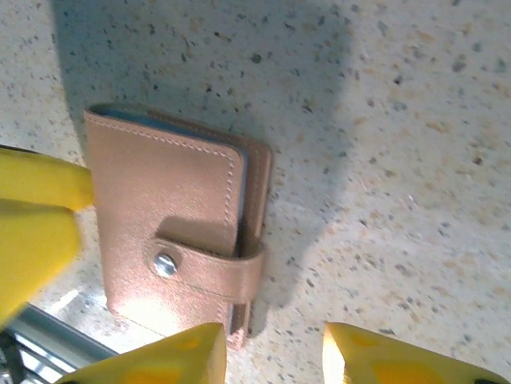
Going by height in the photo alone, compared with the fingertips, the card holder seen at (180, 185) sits higher.
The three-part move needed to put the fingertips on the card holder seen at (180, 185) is 3.4 centimeters to the left, 1.6 centimeters up and 5.9 centimeters forward.
